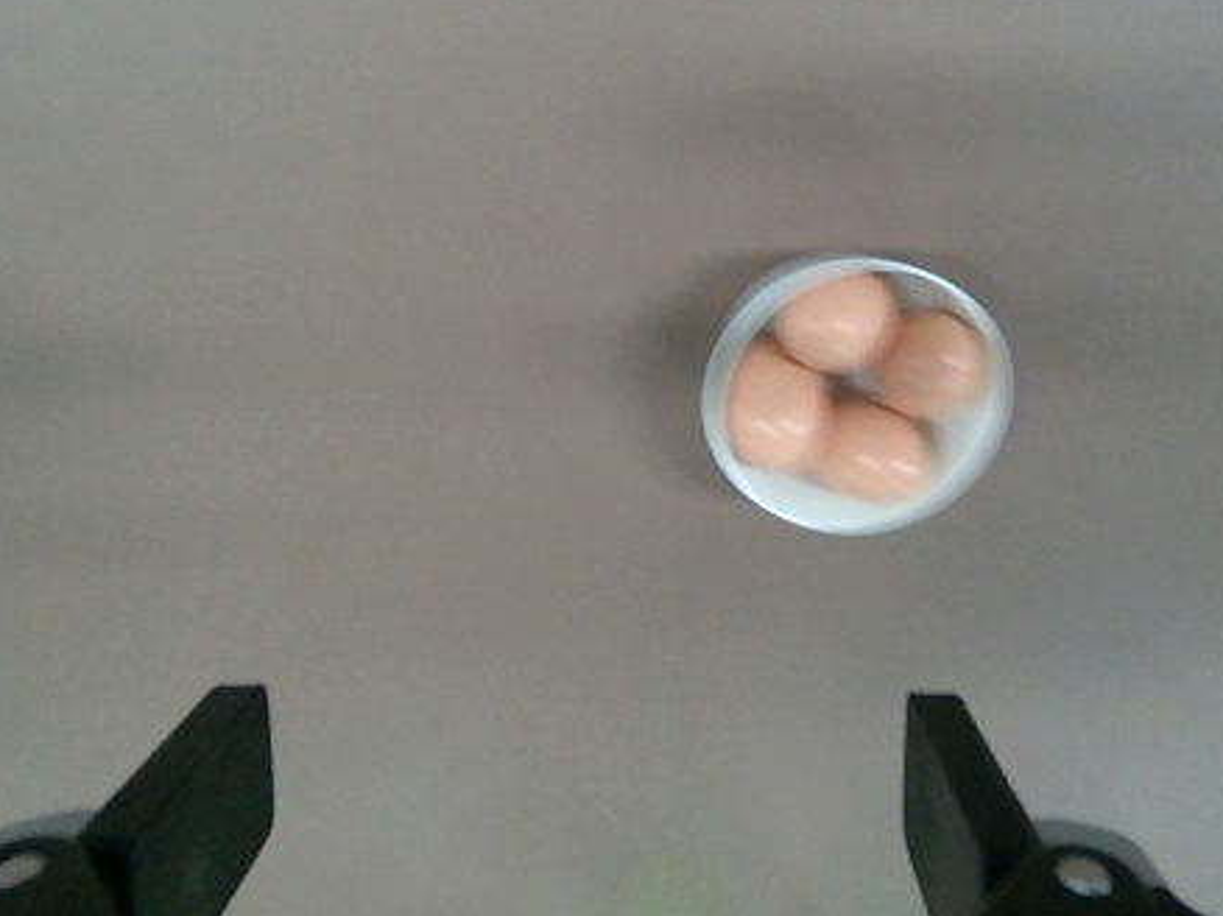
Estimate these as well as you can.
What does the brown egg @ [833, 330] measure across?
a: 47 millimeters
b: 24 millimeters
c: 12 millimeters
a: 47 millimeters
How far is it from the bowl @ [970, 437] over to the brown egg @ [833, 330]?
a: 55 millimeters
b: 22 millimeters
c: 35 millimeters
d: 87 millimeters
d: 87 millimeters
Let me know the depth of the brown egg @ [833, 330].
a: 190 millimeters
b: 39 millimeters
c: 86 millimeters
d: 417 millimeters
d: 417 millimeters
